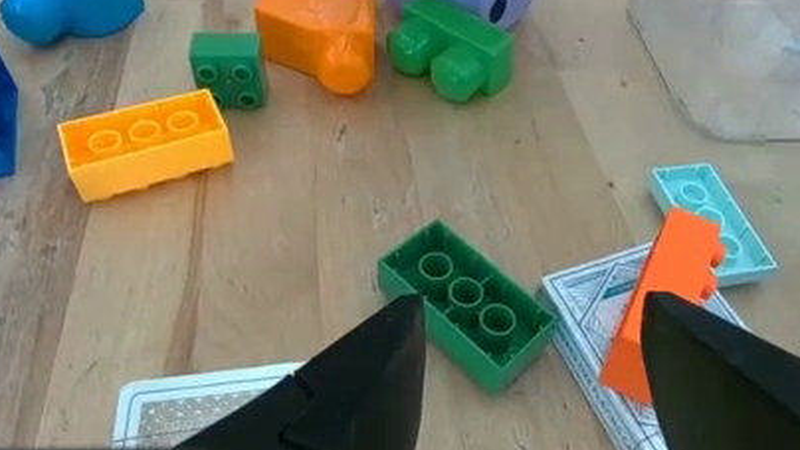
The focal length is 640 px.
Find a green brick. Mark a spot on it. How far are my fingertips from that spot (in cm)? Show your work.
Where the fingertips would meet: at (533, 317), depth ≈ 10.9 cm
Green brick: at (434, 266), depth ≈ 24.8 cm
Forward = object depth - fingertip depth = 24.8 - 10.9 = 13.9 cm
Right of the fingertips ≈ -2.5 cm
Down from the fingertips ≈ 0.4 cm
Total distance = √(forward² + right² + down²) = √(13.9² + (-2.5)² + 0.4²) = 14.1 cm
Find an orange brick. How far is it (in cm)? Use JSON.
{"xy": [315, 24], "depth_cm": 32.4}
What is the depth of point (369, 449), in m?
0.070
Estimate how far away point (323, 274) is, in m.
0.261
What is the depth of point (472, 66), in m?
0.329
